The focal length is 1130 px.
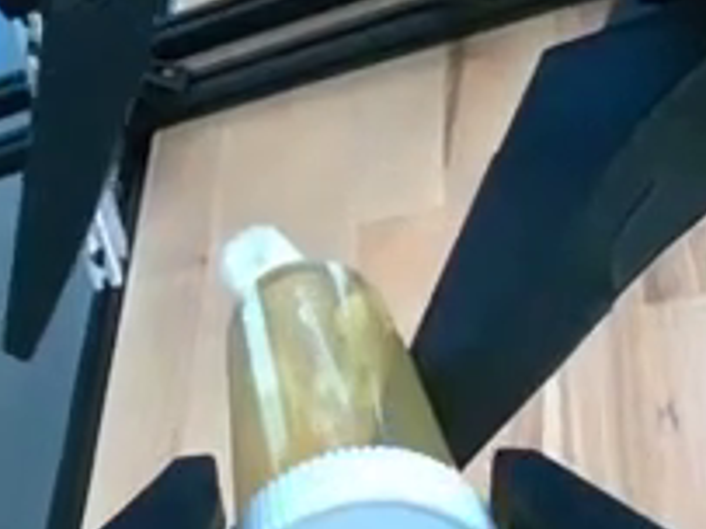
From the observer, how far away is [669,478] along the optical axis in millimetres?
425

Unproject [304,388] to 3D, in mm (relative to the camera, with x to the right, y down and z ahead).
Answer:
(-5, 13, 119)

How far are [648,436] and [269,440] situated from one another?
0.35 m

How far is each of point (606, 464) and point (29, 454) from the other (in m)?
0.29

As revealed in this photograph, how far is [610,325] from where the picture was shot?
47.0 cm

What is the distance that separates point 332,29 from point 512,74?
0.365ft

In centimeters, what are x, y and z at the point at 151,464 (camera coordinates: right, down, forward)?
(-9.7, 9.6, 53.2)

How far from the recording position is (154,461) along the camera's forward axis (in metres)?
0.53

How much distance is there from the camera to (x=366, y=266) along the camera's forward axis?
1.781 ft

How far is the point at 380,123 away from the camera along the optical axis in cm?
58.8

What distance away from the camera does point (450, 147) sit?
558mm

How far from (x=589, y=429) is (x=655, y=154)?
32.2 cm

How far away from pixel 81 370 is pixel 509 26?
0.929 ft

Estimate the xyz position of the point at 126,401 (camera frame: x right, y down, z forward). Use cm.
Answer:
(-11.5, 6.9, 56.0)

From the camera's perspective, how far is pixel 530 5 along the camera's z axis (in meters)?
0.58

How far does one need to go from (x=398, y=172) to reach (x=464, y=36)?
8.6 cm

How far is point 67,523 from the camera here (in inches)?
21.02

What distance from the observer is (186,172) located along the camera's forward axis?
0.63 m
